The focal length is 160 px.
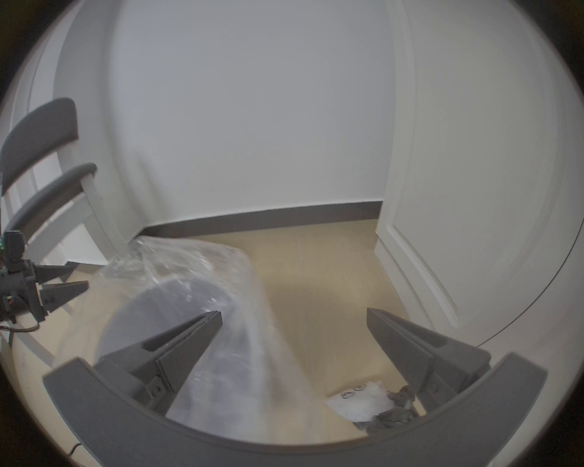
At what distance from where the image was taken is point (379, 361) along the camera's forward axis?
251 mm

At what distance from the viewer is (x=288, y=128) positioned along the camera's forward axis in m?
0.46

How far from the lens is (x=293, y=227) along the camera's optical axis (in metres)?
0.68

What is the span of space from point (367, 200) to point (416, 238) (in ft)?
1.26

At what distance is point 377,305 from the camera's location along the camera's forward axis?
1.180 feet

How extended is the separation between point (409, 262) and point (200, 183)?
0.73 meters

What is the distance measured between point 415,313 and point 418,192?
27.8cm

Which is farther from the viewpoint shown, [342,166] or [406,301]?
[342,166]

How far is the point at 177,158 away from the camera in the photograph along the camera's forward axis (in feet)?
1.58

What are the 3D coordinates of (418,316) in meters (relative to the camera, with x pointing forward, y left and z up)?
(0.278, -0.292, -0.193)

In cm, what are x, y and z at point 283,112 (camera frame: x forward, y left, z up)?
(43.0, 2.8, 39.3)

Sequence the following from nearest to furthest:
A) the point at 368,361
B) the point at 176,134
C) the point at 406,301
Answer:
the point at 368,361 < the point at 406,301 < the point at 176,134

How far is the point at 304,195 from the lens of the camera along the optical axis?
61.0 centimetres

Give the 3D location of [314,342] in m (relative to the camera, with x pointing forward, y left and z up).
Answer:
(0.308, -0.048, -0.243)

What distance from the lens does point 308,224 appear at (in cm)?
68.7

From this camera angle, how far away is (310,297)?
0.41m

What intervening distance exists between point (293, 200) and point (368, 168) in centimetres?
32.6

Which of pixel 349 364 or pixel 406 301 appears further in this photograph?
pixel 406 301

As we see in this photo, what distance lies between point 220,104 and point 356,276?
0.70m

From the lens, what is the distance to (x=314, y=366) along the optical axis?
26.5cm

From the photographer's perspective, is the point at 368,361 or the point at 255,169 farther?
the point at 255,169

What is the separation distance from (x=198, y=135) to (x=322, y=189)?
506 millimetres

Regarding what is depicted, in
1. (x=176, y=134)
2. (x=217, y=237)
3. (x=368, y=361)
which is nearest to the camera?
(x=368, y=361)
